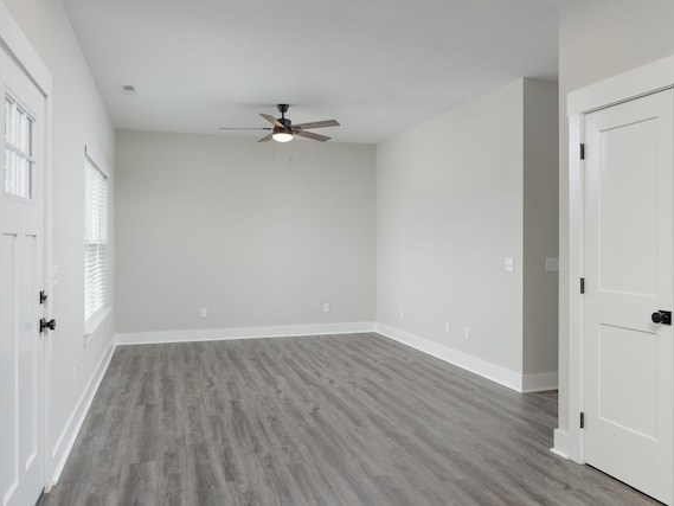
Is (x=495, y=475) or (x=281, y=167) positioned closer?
(x=495, y=475)

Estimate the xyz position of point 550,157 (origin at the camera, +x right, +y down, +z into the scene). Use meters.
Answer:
(2.01, -0.90, 4.89)

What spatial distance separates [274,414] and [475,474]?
66.3 inches

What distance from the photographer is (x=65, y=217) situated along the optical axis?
339cm

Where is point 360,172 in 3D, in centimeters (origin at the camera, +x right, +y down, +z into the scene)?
(37, -125, 804)

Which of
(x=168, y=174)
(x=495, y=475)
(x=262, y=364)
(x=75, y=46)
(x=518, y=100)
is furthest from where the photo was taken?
(x=168, y=174)

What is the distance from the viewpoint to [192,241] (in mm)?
7265

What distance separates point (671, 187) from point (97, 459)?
3.58 metres

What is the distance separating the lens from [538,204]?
4.85 meters

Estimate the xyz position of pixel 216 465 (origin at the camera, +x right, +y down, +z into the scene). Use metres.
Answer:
(-0.73, 1.27, 3.12)

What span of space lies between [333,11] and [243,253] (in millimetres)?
4584

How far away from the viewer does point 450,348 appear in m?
5.91

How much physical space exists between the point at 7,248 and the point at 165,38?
7.71ft

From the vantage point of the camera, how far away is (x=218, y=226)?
739cm

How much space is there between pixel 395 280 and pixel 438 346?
59.9 inches

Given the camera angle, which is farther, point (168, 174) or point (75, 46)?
point (168, 174)

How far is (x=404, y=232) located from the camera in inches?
281

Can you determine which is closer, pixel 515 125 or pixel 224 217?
pixel 515 125

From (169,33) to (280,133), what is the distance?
5.86ft

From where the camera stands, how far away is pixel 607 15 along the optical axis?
2.99 metres

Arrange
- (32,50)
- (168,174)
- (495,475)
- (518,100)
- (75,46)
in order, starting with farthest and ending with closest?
(168,174) > (518,100) > (75,46) > (495,475) > (32,50)

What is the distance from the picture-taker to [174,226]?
23.6 feet

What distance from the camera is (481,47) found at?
13.2 feet
